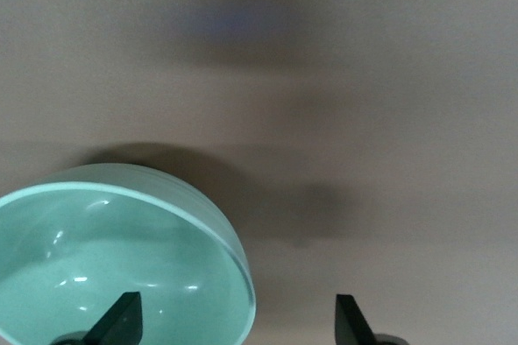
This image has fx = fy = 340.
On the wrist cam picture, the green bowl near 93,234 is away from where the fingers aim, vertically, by 1 inch up.
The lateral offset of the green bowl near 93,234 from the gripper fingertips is 3 inches left.
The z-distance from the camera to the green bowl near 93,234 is 8 inches.
